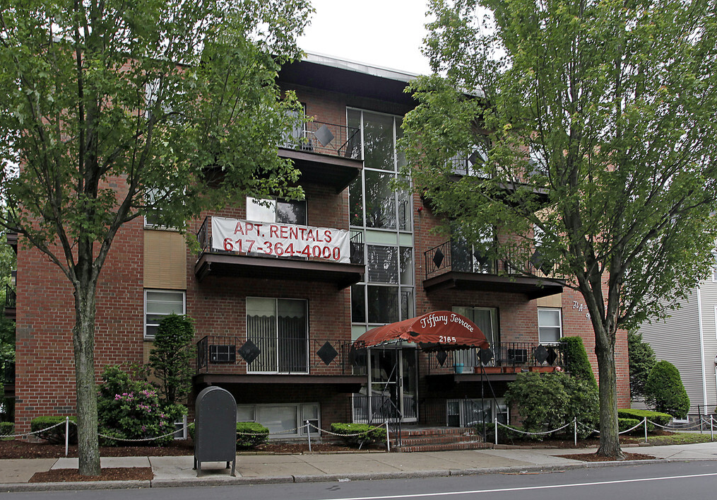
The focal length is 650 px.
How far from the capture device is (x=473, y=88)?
1707cm

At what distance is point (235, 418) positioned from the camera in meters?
11.5

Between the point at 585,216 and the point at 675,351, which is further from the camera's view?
the point at 675,351

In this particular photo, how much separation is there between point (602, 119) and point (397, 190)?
682 centimetres

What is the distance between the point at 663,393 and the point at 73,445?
80.3 feet

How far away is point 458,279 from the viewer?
19.7 m

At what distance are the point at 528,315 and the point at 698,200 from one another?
8323mm

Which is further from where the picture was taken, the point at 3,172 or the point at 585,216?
the point at 585,216

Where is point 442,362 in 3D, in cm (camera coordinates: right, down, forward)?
(255, 342, 2002)

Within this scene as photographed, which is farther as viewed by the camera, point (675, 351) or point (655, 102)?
point (675, 351)

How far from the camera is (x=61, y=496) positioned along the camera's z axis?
377 inches

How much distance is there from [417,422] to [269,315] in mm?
5686

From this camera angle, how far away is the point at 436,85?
16987mm

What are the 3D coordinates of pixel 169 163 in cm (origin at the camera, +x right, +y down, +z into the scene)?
(-350, -161, 1195)

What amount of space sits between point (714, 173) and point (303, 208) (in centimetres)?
1078

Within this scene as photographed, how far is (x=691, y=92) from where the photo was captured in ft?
46.6

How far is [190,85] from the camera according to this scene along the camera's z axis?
11.3 metres

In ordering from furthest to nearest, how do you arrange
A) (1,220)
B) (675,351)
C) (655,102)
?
(675,351), (655,102), (1,220)

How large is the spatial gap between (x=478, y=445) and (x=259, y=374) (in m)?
6.08

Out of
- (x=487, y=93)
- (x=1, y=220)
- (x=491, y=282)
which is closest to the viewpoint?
(x=1, y=220)

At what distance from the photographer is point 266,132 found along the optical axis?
1255 cm

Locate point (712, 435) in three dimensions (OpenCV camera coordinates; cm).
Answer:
(1169, 612, 2209)

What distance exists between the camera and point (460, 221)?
17.2 meters
